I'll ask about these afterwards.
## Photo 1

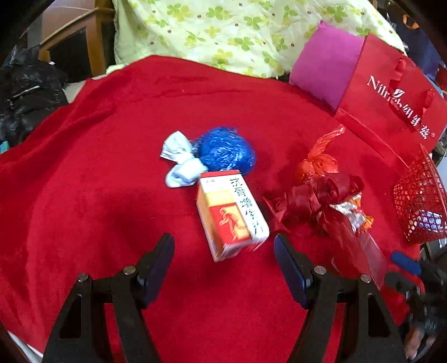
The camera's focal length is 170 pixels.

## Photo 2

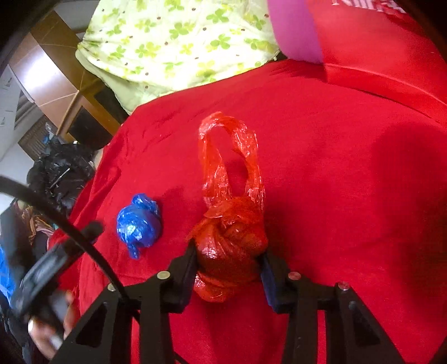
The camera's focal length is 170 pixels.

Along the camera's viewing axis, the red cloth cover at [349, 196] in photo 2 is 12.8 centimeters out.
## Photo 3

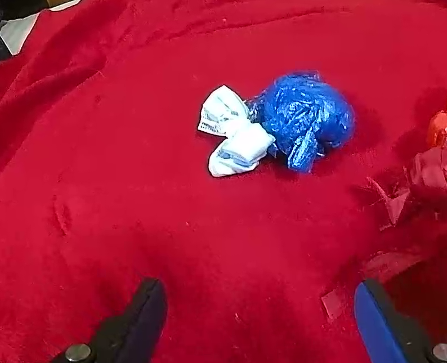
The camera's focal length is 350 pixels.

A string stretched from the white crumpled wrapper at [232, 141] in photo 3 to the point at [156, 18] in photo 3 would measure 38.6 centimeters.
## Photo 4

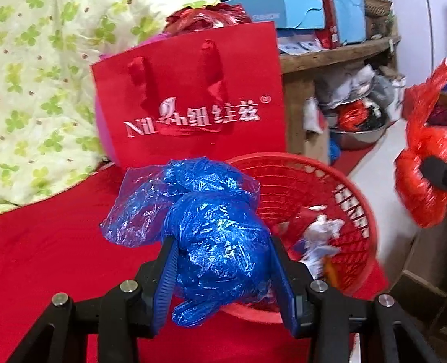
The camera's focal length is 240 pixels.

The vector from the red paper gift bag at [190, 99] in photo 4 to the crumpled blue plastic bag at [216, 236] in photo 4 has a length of 32.9 centimeters.
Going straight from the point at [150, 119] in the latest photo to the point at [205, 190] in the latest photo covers 33.2 centimeters.
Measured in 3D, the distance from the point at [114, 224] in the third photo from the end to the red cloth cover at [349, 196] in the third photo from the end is 42.2 centimeters.
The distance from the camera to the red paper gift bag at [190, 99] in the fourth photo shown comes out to 38.4 centimeters.
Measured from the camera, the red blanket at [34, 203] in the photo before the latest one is 31.3 centimeters away.
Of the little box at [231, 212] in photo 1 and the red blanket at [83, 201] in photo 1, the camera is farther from the red blanket.
